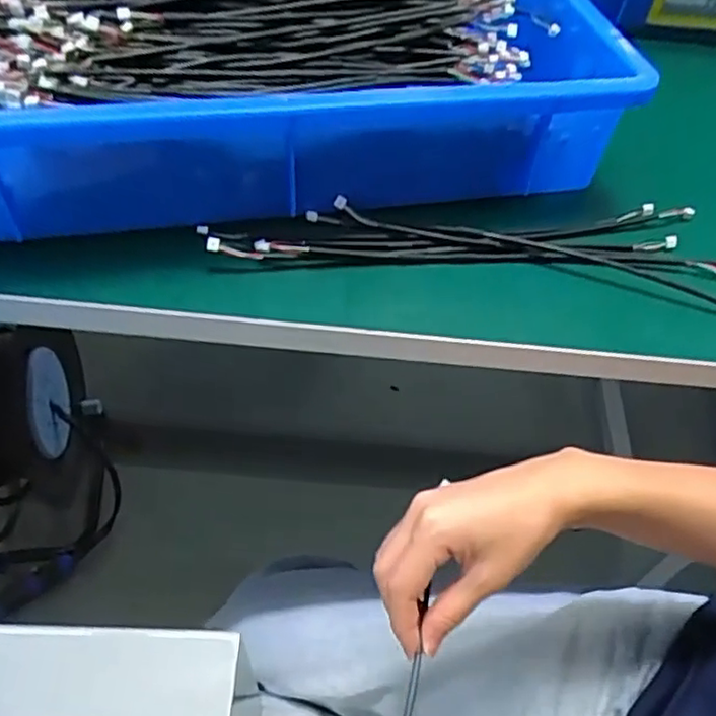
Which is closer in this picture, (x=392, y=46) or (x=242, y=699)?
(x=392, y=46)

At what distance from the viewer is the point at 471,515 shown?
32.2 centimetres

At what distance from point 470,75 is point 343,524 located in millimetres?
855

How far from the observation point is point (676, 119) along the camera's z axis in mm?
638

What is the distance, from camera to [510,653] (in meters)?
0.45

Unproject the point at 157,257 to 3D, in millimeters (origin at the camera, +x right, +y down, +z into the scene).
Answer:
(-111, -54, 379)

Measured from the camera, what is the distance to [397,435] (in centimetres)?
115.5

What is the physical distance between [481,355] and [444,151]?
12.4 cm

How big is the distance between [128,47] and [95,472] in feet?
2.56

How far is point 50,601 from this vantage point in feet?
3.16

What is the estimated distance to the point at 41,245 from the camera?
371 millimetres

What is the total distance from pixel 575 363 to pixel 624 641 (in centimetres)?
21.4

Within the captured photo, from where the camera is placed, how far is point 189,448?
115.0cm

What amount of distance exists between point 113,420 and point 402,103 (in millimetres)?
932

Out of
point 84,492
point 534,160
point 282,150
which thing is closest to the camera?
point 282,150

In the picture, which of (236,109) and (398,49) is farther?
(398,49)

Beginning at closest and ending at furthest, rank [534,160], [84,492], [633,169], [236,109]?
[236,109] < [534,160] < [633,169] < [84,492]

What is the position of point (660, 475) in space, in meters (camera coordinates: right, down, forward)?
(0.169, 0.066, 0.354)

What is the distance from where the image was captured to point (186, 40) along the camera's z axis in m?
0.40

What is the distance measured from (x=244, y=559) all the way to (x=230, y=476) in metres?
0.15

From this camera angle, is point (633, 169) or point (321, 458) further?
point (321, 458)

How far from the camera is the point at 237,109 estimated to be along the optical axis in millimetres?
335

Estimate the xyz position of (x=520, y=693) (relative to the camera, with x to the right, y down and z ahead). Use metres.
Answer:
(0.113, 0.233, 0.429)
